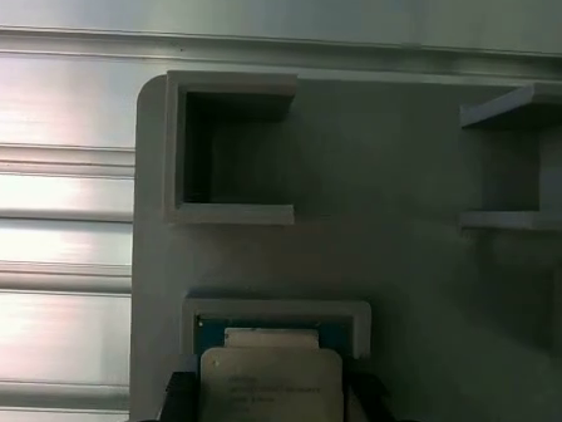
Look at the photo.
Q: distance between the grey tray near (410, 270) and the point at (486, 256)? roughly 2.6 centimetres
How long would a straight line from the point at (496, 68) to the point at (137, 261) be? Estimated: 14.0 centimetres.
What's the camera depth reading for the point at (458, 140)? Maybe 16.8 centimetres.
